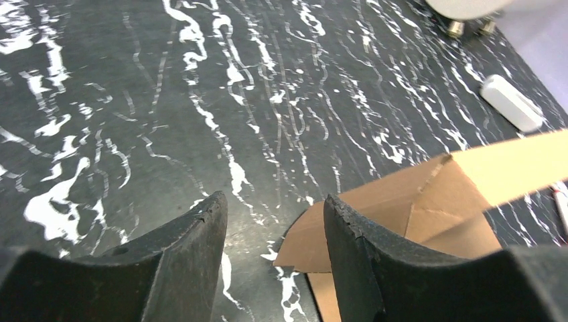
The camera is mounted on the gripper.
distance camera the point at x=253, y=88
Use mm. Around 291 mm
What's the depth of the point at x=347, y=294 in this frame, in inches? Around 3.9 in
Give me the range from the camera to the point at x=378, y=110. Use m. Around 0.354 m
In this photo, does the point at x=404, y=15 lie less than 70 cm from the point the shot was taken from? Yes
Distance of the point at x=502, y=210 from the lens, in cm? Around 36.3 cm
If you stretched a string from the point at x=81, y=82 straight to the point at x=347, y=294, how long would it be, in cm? Around 24.4 cm
